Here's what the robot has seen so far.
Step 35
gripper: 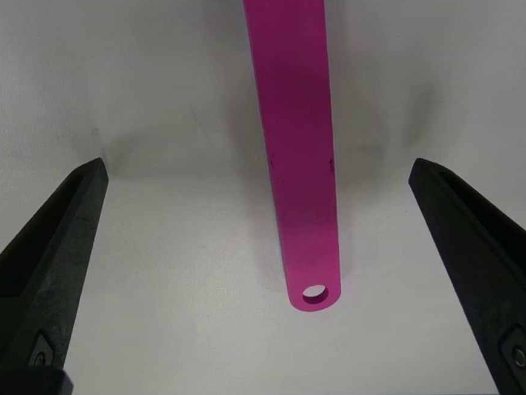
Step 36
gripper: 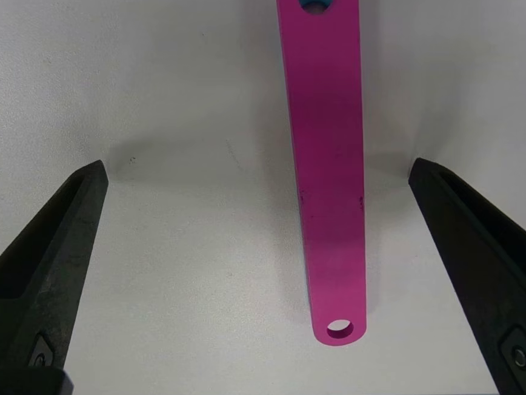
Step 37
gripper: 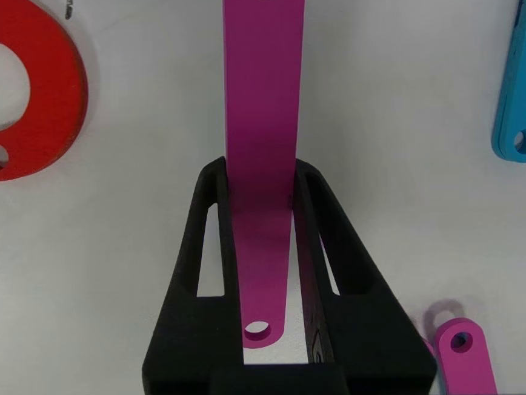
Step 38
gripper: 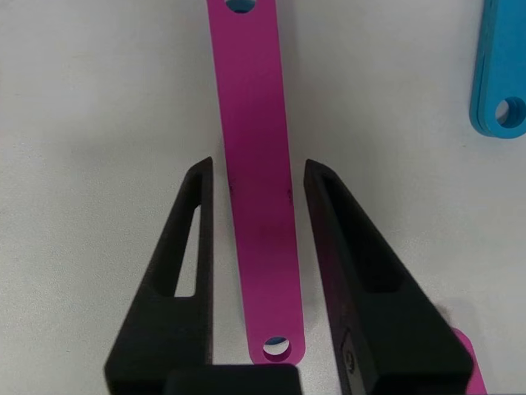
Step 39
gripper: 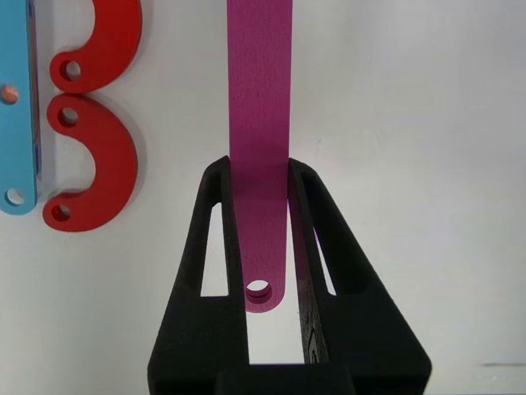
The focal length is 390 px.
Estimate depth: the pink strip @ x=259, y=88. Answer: Approx. 116 mm.
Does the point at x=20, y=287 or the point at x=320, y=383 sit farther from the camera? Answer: The point at x=20, y=287.
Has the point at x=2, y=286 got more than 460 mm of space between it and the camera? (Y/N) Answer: N.
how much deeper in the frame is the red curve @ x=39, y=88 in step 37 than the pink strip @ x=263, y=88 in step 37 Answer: Approx. 28 mm.
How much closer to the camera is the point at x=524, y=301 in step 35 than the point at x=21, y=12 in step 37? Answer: 50 mm.
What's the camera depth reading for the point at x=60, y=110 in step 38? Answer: Approx. 123 mm.
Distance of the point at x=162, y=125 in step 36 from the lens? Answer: Approx. 118 mm.
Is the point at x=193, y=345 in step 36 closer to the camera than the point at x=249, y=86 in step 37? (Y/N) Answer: N.
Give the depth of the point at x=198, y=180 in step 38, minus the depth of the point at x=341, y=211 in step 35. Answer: -30 mm.
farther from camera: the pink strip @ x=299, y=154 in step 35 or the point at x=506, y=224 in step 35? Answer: The pink strip @ x=299, y=154 in step 35.
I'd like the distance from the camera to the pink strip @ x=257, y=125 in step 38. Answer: Approx. 118 mm.
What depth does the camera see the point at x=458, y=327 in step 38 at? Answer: Approx. 154 mm.
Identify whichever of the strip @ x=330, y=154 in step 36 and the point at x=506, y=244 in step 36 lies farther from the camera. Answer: The strip @ x=330, y=154 in step 36.
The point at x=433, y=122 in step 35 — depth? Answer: Approx. 130 mm.
